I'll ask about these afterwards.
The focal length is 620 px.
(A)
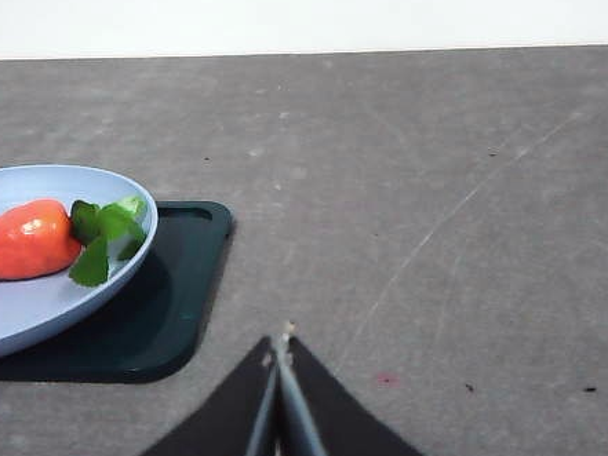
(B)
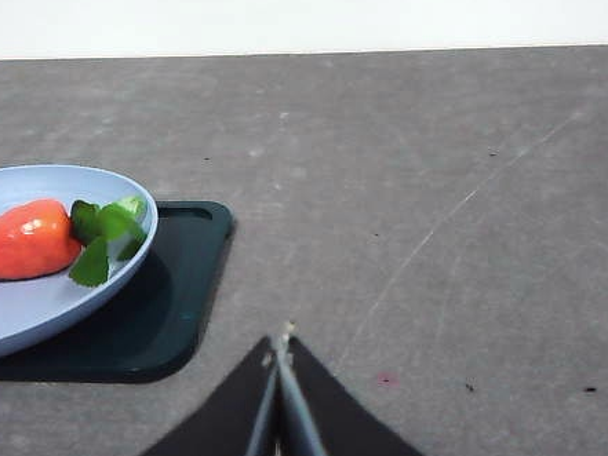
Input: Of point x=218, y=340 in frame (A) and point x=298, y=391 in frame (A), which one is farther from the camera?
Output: point x=218, y=340 in frame (A)
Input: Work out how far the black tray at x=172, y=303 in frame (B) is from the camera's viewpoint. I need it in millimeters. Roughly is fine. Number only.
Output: 334
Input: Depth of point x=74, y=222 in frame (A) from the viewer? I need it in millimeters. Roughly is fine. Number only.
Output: 341
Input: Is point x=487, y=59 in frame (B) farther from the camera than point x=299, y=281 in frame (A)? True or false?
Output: true
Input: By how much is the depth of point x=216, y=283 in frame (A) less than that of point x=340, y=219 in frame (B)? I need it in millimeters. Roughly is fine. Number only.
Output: 55
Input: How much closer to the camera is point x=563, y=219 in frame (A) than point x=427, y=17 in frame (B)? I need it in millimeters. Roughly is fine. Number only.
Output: 306
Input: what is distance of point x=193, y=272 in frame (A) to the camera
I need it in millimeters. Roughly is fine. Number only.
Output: 358
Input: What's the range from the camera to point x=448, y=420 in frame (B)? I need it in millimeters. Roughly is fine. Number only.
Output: 271
